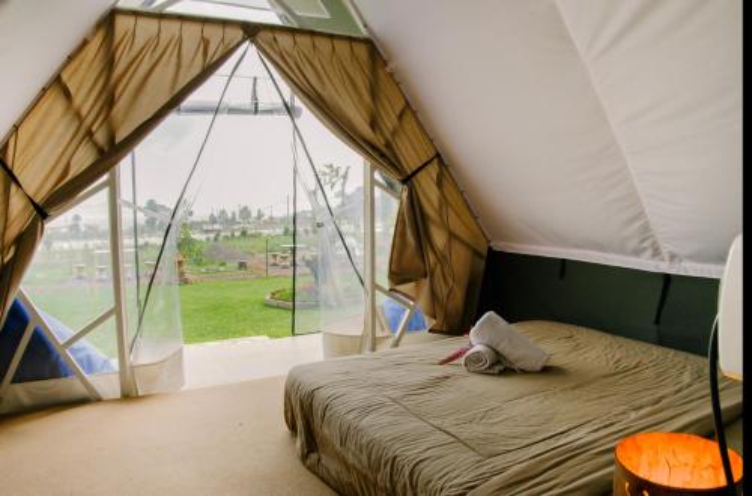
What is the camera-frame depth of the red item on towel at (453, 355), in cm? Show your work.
Edge pixels: (438, 364), (471, 346)
True span parallel to the image plane ~ 18.2 cm
Span in pixels = sqrt((471 - 438)**2 + (364 - 346)**2) = 38 px
Focal length ~ 550 px
Depth = focal length * true span / span in pixels = 550 * 18.2 / 38 = 263.4 cm
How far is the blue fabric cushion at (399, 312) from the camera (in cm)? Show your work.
Edge pixels: (383, 316), (424, 316)
True span parallel to the image plane ~ 29.7 cm
Span in pixels = 424 - 383 = 41 px
Depth = focal length * true span / span in pixels = 550 * 29.7 / 41 = 398.4 cm
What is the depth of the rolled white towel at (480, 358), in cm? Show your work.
Edge pixels: (461, 361), (504, 365)
True span parallel to the image plane ~ 19.4 cm
Span in pixels = sqrt((504 - 461)**2 + (365 - 361)**2) = 43 px
Depth = focal length * true span / span in pixels = 550 * 19.4 / 43 = 248.1 cm
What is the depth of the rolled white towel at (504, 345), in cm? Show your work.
Edge pixels: (475, 323), (541, 369)
True span parallel to the image plane ~ 36.8 cm
Span in pixels = sqrt((541 - 475)**2 + (369 - 323)**2) = 80 px
Depth = focal length * true span / span in pixels = 550 * 36.8 / 80 = 253.0 cm
